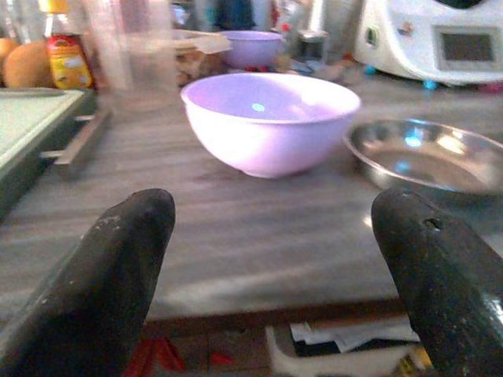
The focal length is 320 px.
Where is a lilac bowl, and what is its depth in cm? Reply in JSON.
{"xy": [271, 125], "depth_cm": 20.0}
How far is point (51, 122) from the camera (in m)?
0.302
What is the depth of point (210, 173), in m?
0.266
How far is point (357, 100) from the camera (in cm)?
24.3
